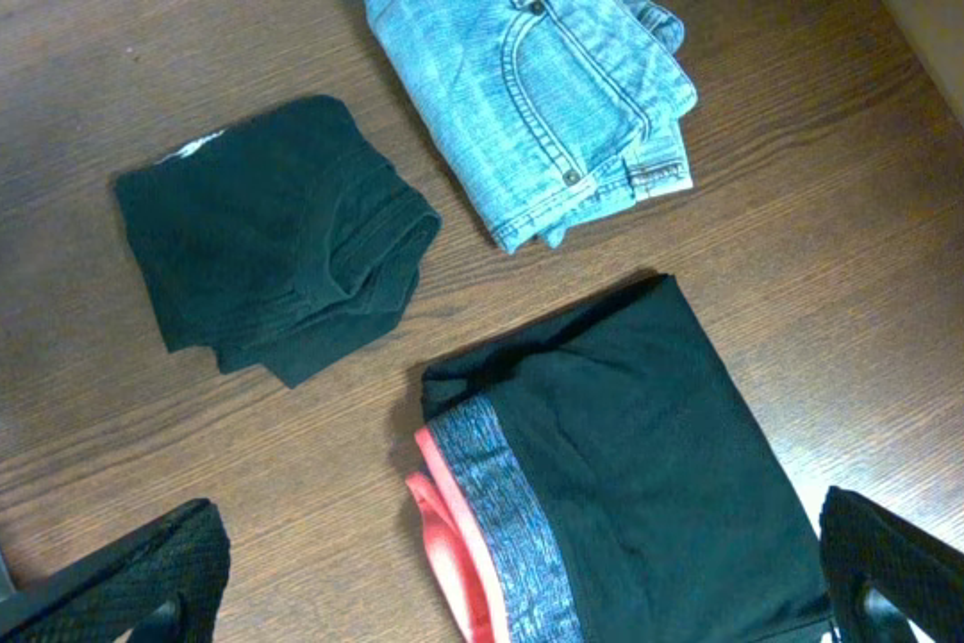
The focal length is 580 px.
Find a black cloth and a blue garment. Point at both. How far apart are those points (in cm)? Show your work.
Black cloth: at (281, 225), depth ≈ 33.6 cm
Blue garment: at (550, 88), depth ≈ 35.3 cm
Difference in the image plane ≈ 18.0 cm
Depth difference = 35.3 − 33.6 = 1.7 cm
Distance = √(difference in the image plane² + depth difference²) = √(18.0² + 1.7²) = 18.1 cm
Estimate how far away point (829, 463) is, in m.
0.358
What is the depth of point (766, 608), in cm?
31.8
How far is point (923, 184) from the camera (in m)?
0.392
